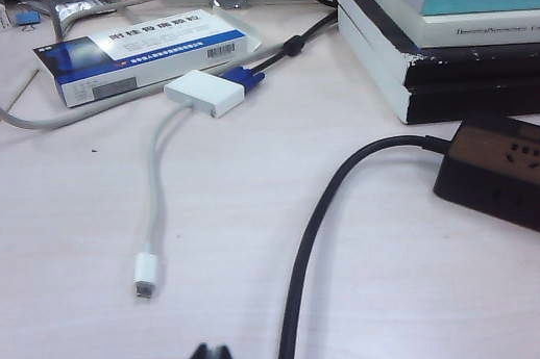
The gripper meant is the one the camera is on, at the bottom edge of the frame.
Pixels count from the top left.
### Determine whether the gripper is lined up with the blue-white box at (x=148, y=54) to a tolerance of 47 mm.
no

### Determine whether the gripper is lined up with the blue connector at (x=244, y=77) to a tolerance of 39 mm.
no

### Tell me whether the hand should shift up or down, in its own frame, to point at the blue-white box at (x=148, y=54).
down

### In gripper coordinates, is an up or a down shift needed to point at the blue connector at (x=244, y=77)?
down

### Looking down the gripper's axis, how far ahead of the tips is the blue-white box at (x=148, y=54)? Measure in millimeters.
377 mm

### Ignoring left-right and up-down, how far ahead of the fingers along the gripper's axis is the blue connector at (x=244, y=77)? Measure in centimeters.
34.8 cm

